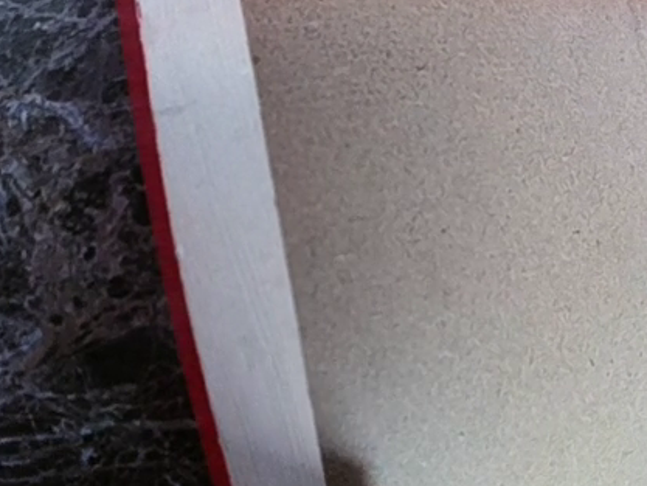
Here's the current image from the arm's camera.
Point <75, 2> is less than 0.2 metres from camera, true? Yes
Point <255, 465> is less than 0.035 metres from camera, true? No
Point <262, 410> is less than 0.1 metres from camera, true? Yes
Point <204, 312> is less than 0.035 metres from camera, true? No
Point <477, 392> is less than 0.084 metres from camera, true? No
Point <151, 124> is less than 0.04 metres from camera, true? No
